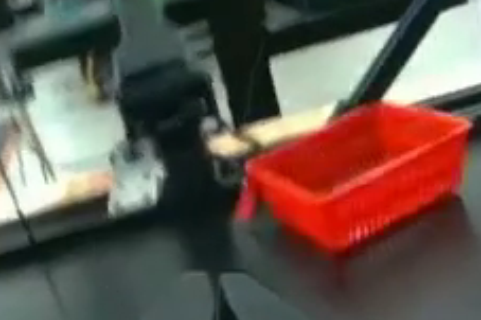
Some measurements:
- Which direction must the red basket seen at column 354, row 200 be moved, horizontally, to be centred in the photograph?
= left
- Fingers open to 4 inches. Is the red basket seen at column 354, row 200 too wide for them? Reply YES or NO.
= YES.
